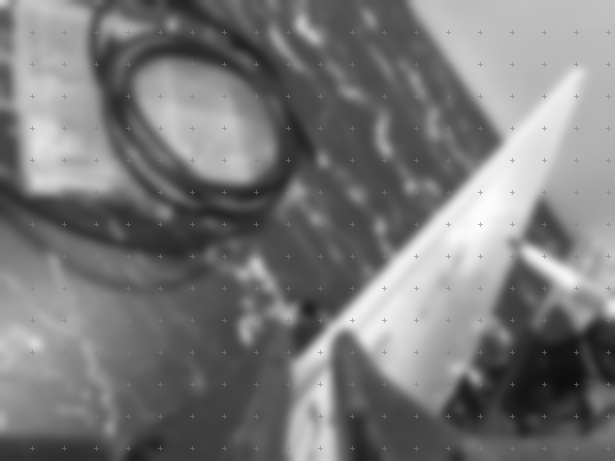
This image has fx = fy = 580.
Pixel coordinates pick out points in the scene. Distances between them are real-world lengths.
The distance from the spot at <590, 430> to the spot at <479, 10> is 559 millimeters.
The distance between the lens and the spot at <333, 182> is 559 millimeters.
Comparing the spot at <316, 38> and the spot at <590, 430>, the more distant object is the spot at <316, 38>.
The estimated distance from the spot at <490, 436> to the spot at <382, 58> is 444 millimeters.
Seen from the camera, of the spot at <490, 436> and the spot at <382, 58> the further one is the spot at <382, 58>.
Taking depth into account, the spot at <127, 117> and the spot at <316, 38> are 323 millimeters apart.
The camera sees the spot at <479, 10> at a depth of 798 millimeters.
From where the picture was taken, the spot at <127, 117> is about 377 millimeters away.
